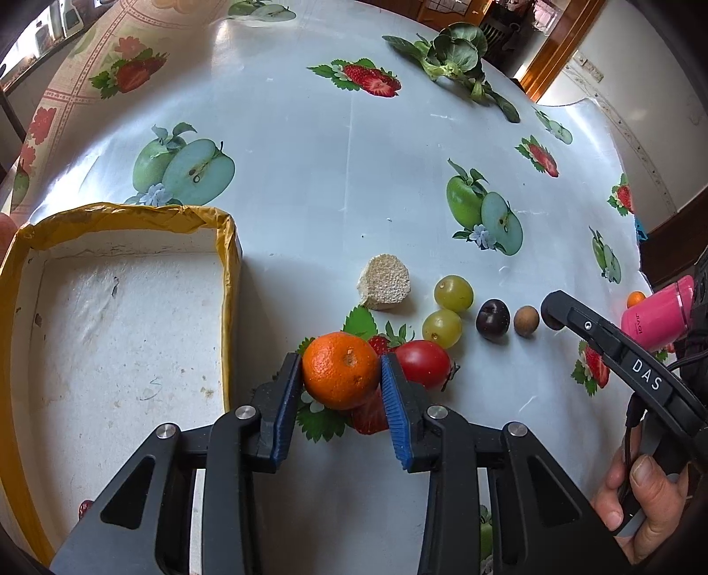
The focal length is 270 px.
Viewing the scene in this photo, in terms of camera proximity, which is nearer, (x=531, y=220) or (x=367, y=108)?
(x=367, y=108)

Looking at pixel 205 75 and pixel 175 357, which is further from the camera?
pixel 205 75

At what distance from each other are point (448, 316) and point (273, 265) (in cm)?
10.8

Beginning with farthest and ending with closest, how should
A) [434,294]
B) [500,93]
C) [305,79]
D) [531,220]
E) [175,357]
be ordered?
[500,93], [531,220], [305,79], [434,294], [175,357]

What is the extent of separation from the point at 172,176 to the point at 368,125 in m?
0.16

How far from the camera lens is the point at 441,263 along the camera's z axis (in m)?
0.18

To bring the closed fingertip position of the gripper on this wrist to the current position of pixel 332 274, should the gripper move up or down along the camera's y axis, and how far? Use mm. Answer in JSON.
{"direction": "up", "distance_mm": 45}

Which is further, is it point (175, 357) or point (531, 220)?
point (531, 220)

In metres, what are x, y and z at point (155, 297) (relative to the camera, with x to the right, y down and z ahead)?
(-0.111, 0.004, 0.136)

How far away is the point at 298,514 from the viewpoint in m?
0.11

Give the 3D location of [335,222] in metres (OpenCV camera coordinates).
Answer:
(-0.004, -0.045, 0.175)

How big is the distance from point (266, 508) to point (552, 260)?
31.2 cm

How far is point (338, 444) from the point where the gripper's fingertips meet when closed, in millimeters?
49

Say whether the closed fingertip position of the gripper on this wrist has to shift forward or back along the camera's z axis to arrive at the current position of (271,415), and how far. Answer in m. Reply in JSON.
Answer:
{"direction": "back", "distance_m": 0.052}

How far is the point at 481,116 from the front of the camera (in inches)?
9.79

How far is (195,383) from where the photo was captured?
0.411 ft

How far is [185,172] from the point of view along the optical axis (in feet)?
0.53

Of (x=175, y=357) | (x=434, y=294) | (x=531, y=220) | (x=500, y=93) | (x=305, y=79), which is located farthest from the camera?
(x=500, y=93)

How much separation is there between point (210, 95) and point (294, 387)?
9.36 inches

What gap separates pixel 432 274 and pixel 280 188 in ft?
0.39

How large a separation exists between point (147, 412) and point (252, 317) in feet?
0.28

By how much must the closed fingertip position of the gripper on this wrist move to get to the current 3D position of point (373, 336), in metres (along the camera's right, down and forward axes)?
(0.020, -0.008, 0.027)

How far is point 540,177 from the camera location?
0.811ft

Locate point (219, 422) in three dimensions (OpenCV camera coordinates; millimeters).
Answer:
(-38, 41, 72)

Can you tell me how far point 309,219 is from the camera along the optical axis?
0.17m

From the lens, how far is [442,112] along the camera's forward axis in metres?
0.23

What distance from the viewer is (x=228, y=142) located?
17.0cm
